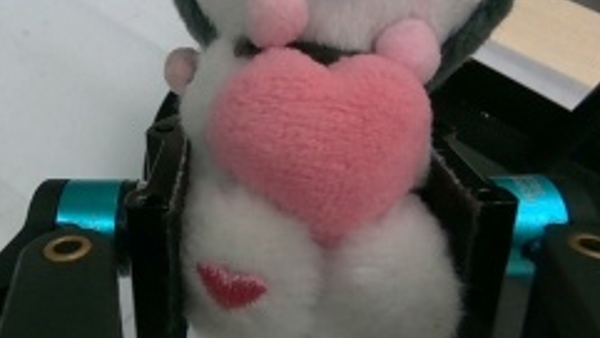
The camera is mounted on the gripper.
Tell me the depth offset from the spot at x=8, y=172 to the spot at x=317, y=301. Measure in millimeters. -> approx. -168 millimetres
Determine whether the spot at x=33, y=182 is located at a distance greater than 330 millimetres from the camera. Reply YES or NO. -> NO
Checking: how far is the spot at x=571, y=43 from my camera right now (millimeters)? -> approx. 317 millimetres
